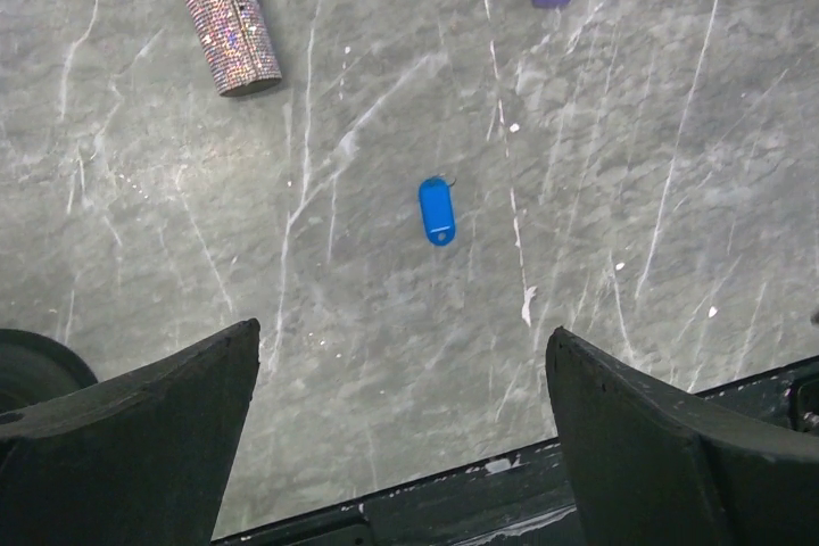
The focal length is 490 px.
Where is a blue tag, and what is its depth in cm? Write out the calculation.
Location: (435, 188)
Edges: (432, 178), (441, 244)
Apparent size = sqrt((441 - 432)^2 + (244 - 178)^2) = 67 px
True size ≈ 4.8 cm
Distance from the camera = focal length * true size / apparent size = 490 * 4.8 / 67 = 35.1 cm
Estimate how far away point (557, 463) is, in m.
0.418
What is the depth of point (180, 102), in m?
0.304
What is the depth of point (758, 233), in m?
0.425
